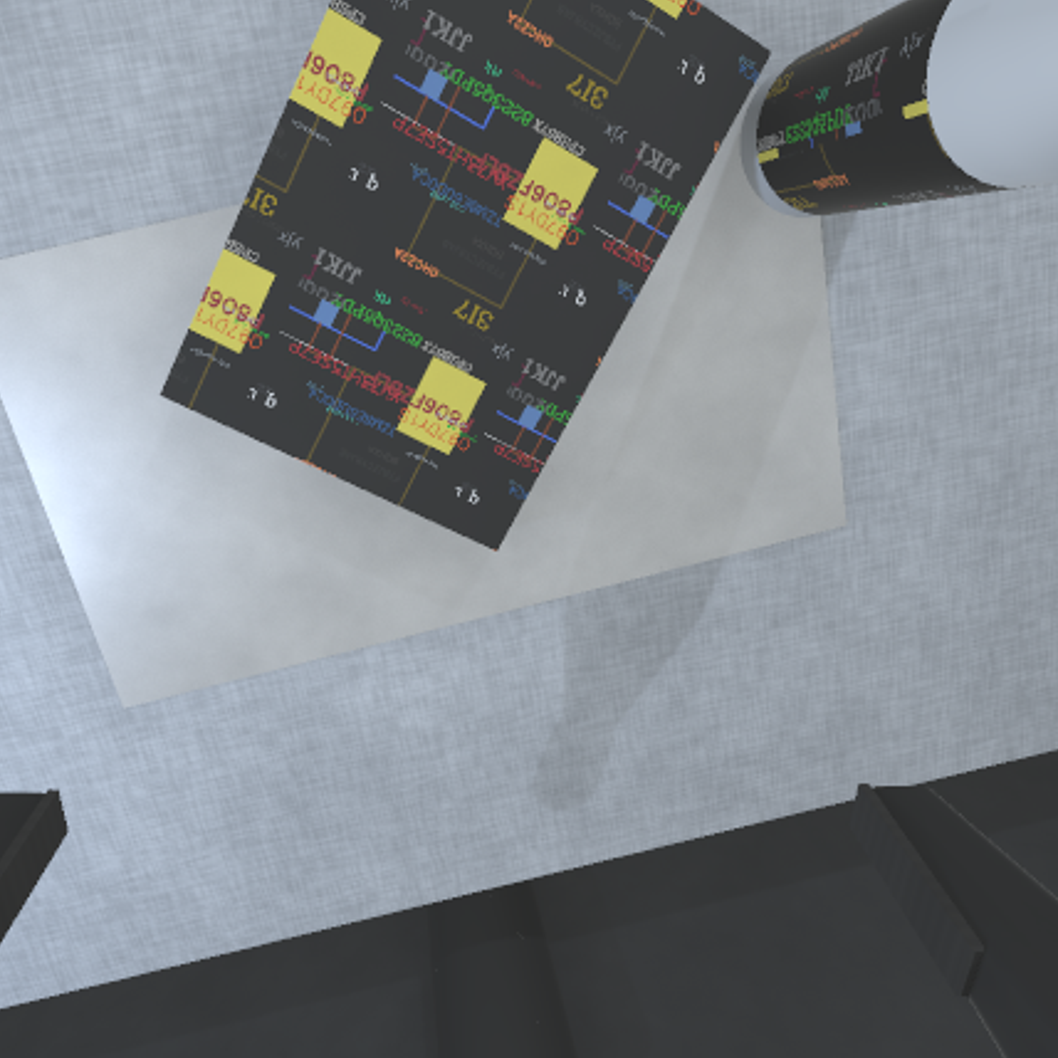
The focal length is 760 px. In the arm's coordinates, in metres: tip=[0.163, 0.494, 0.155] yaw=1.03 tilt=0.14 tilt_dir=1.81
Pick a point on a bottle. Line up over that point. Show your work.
Bottle: at (970, 80)
Going straight down, the gripper lands at: (397, 417)
Offset right in the picture ≈ 0.155 m
Offset up in the picture ≈ 0.107 m
Picture right, in the arm's axes = (cos(yaw), sin(yaw)) = (cos(1.03), sin(1.03)) = (0.515, 0.857)
Picture up, in the arm's axes = (-sin(yaw), cos(yaw)) = (-0.857, 0.515)
Move = offset right · picture right + offset up · picture up = 0.155 · (0.515, 0.857) + 0.107 · (-0.857, 0.515) = (-0.012, 0.188) m
New position = tip + move = (0.163, 0.494) + (-0.012, 0.188) = (0.151, 0.682) m
Distance to move = √((-0.012)² + 0.188²) = 0.188 m
Lined up before the move (within 0.02 m)? 0.188 ≥ 0.02, so no
